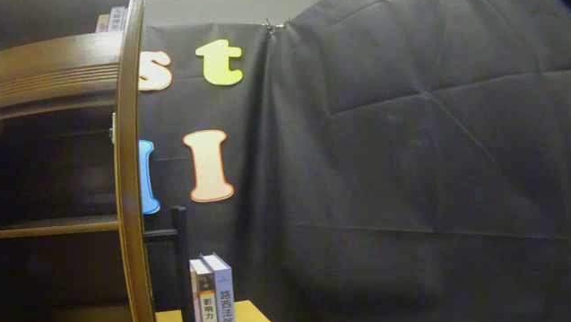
How much farther the spot at pixel 230,126 is than the spot at pixel 298,147 from the camera: 0.03 meters.
The range from the camera to the spot at pixel 342,56 is 0.16 meters.
From the lens, the spot at pixel 346,204 is about 0.15 meters away.
The spot at pixel 440,151 lies at a distance from the spot at pixel 112,40 of about 0.13 meters.
The spot at pixel 440,151 appears at a camera distance of 0.12 meters.
Measured from the camera, the spot at pixel 165,147 is 0.20 meters away.
